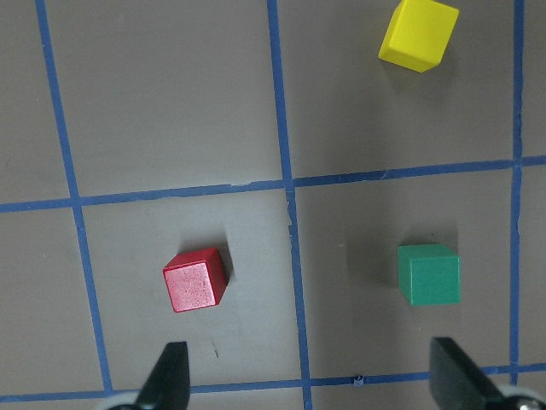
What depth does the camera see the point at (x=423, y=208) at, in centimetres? That's 42.9 centimetres.
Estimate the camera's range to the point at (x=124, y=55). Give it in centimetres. The camera is 41.6 centimetres from the point at (x=124, y=55).
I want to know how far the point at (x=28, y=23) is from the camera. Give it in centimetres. 41.5 centimetres, roughly.
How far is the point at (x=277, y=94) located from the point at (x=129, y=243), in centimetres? Straight line: 23.5 centimetres.
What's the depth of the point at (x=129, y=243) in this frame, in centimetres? Roughly 45.1 centimetres from the viewpoint.
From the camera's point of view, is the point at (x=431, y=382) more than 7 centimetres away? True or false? True.
